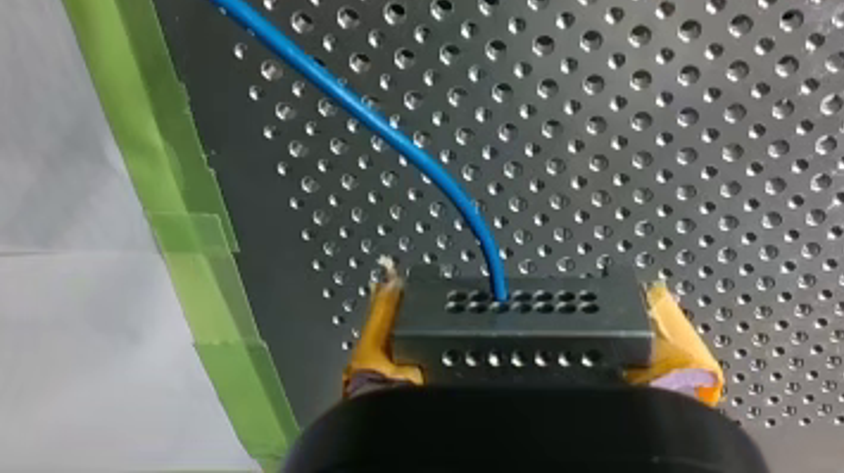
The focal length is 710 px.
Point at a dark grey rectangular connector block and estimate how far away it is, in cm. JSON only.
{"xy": [569, 331], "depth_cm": 11.2}
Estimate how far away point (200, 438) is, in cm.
47.6
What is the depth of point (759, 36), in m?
0.295
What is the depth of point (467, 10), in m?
0.295
